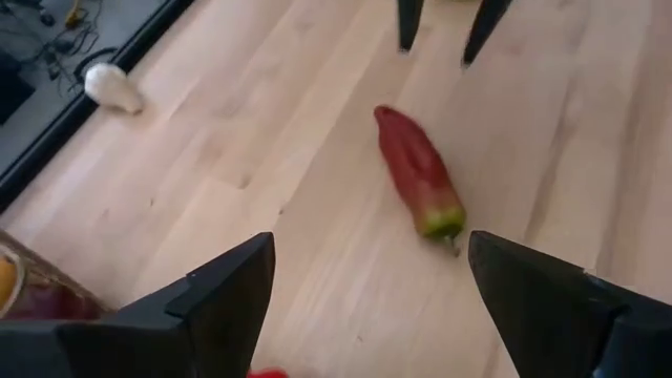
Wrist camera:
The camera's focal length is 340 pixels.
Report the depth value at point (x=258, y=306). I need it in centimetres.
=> 9.4 cm.
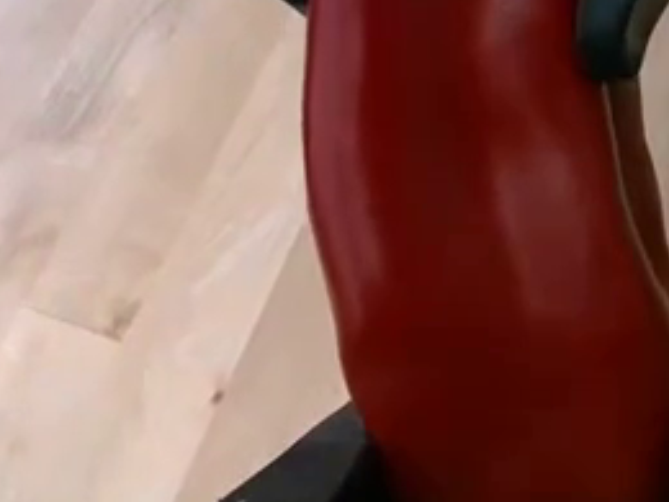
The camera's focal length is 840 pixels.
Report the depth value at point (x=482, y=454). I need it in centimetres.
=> 8.4 cm.
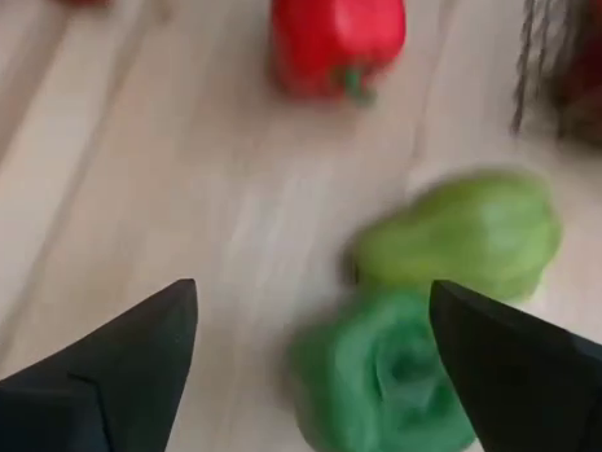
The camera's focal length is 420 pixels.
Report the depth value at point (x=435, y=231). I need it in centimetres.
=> 20.6 cm.
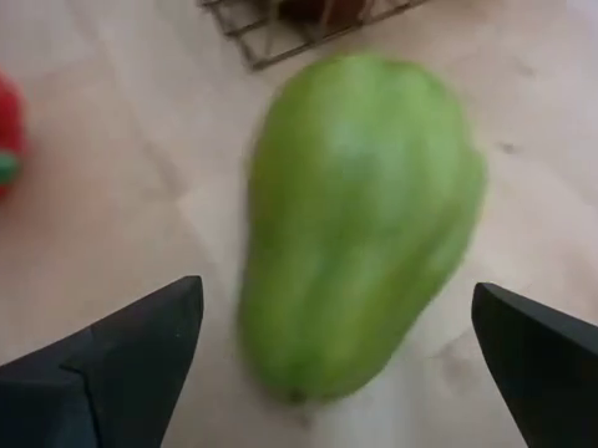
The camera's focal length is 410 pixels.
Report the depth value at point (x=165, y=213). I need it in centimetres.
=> 15.4 cm.
